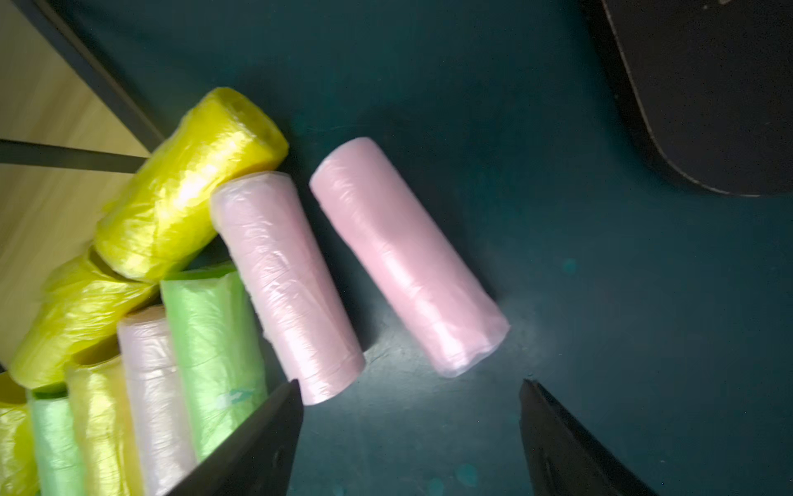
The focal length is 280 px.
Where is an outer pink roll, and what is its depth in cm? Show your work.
Position in the image: (407, 253)
Opposite edges: (333, 151), (482, 359)
Span in pixels = sqrt((482 - 333)^2 + (359 - 151)^2) = 256 px
Physical span: about 13.5 cm
Depth = focal length * physical span / span in pixels = 280 * 13.5 / 256 = 14.8 cm
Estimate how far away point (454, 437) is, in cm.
21.6
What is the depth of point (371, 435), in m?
0.228
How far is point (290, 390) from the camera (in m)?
0.082
